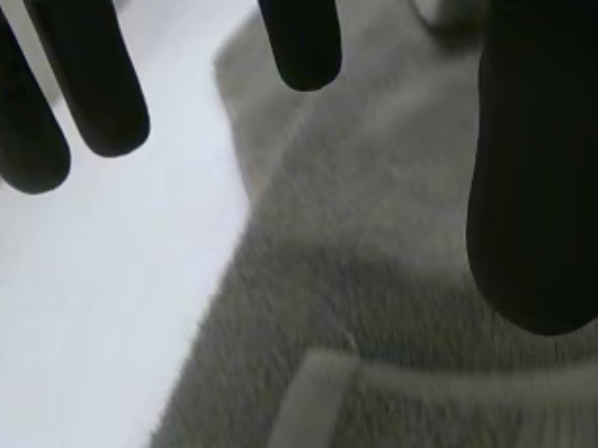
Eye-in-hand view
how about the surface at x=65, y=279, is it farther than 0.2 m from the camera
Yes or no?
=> yes
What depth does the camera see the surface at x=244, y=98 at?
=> ~0.442 m
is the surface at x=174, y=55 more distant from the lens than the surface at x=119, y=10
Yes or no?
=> no
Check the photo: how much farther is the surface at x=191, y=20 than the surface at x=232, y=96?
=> ~0.171 m
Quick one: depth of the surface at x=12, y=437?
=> ~0.377 m
